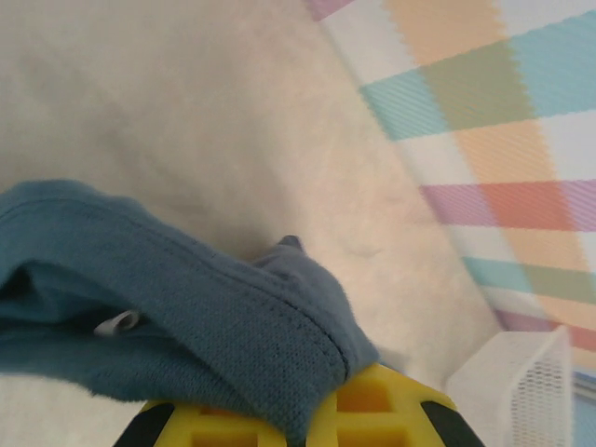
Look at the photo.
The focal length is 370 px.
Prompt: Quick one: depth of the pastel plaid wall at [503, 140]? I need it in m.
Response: 0.387 m.

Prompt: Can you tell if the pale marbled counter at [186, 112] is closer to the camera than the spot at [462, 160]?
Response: Yes.

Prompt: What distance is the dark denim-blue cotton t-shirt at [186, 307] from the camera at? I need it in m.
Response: 0.070 m.

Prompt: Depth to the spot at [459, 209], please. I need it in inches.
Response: 20.5 in.

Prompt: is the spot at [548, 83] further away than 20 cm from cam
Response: Yes.

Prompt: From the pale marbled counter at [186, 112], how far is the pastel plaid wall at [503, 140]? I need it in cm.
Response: 32.5 cm.

